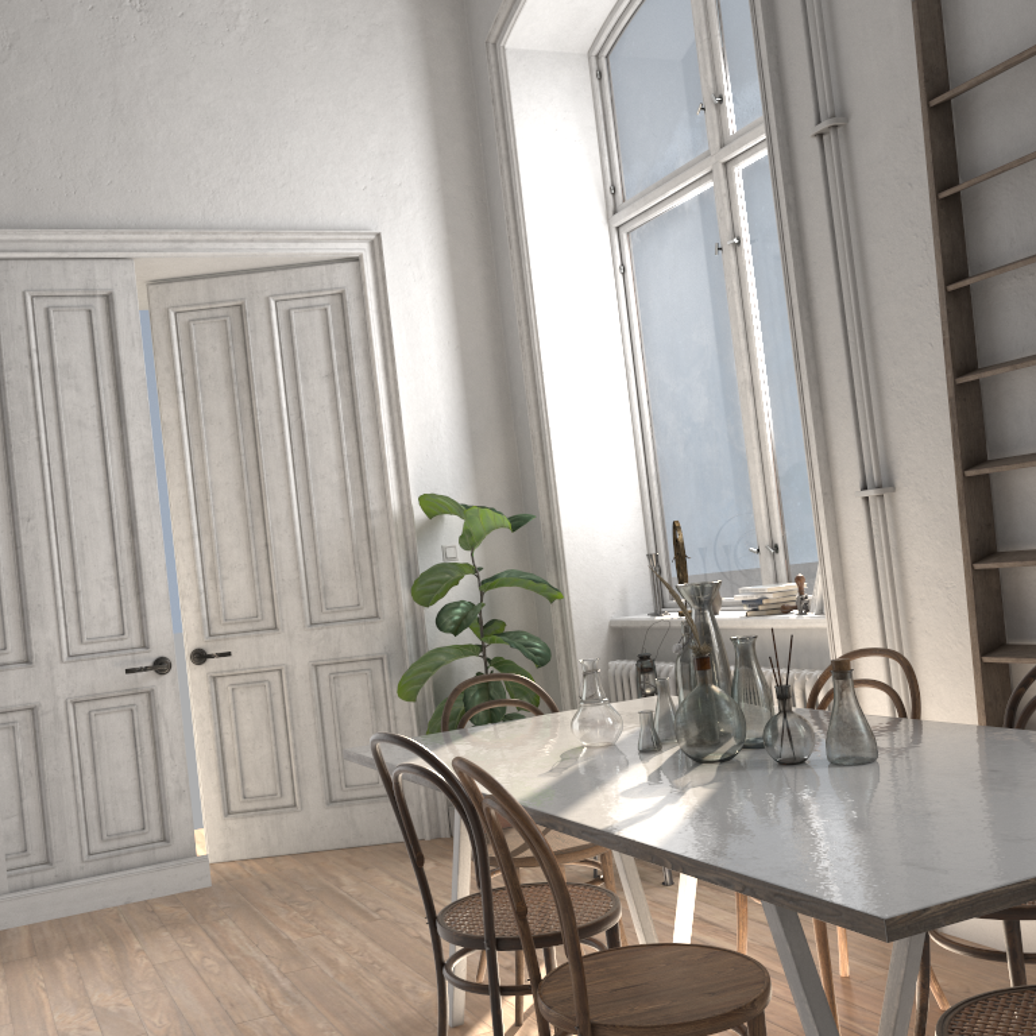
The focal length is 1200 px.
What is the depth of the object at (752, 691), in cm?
277.3
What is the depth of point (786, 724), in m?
2.48
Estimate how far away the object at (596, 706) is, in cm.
304.5
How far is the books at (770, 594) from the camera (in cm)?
481.8
